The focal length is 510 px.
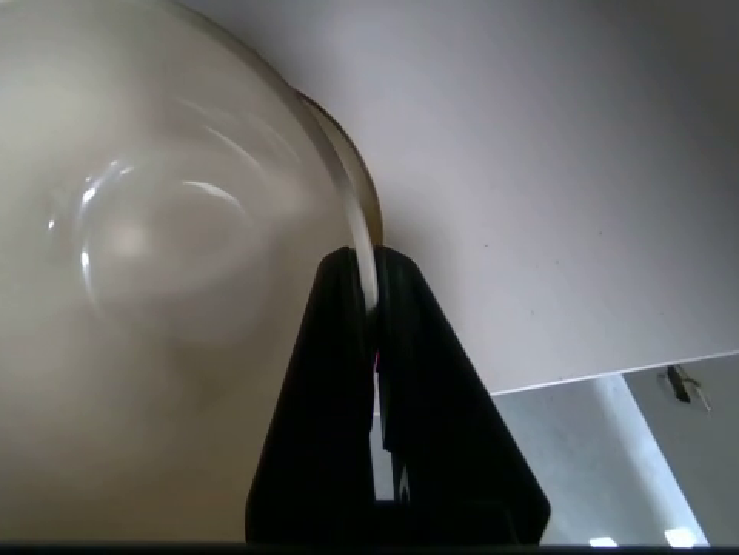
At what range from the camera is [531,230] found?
0.197 meters

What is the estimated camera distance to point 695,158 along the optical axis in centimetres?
19.1

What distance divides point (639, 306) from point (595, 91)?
0.083m

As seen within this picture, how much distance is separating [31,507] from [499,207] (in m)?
0.193

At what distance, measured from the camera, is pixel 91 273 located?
0.179 m

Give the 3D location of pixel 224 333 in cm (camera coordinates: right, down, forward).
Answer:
(-5.3, 2.0, 17.9)

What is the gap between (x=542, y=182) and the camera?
0.652ft

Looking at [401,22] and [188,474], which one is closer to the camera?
[188,474]

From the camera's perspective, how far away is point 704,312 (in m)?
0.182

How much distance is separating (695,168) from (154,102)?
0.189 m

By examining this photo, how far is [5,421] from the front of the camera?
15.9cm

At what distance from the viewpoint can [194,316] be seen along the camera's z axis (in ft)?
0.590

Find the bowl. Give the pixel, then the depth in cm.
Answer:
[116,245], 17.8 cm

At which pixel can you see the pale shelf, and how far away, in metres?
(608,184), 0.194 metres

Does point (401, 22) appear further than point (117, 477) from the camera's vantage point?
Yes

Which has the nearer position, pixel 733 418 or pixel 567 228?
pixel 567 228

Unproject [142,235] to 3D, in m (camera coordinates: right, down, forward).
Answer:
(-0.083, -0.015, 0.177)

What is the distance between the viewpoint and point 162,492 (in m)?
0.161

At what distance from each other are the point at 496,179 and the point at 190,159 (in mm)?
116
